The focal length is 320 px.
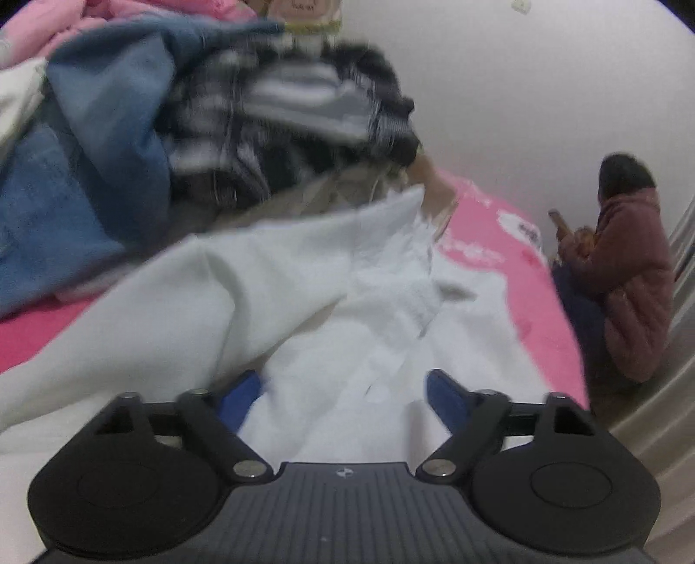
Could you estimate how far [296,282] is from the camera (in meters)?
0.17

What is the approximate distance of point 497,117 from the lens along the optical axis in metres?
1.15

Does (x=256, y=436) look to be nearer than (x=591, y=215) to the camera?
Yes

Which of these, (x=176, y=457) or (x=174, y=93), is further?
(x=174, y=93)

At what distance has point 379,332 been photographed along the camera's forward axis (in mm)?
189

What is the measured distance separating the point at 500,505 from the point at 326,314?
0.14m

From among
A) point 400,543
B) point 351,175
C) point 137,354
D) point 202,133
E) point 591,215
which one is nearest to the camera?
point 400,543

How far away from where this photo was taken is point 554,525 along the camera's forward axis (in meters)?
0.03

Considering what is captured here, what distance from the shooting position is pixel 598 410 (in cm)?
90.6

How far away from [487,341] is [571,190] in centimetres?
138.4

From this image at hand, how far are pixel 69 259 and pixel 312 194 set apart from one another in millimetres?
166

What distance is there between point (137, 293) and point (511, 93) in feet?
5.01

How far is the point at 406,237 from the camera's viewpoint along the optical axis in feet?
0.83

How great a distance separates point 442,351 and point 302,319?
9.1 cm

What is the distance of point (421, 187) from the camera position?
0.841ft

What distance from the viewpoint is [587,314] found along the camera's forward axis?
785 millimetres

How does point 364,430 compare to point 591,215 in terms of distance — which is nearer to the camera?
point 364,430

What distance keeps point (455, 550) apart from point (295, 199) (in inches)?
8.14

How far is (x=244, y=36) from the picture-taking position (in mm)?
173

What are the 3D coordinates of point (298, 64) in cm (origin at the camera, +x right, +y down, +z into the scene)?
(-3.4, -16.8, 19.1)

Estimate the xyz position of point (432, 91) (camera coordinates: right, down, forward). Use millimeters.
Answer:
(390, -911, 1211)

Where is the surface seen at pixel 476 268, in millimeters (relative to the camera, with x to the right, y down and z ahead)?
(148, -28, 346)

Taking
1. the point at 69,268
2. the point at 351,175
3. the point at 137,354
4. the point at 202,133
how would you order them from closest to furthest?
the point at 137,354 < the point at 69,268 < the point at 202,133 < the point at 351,175
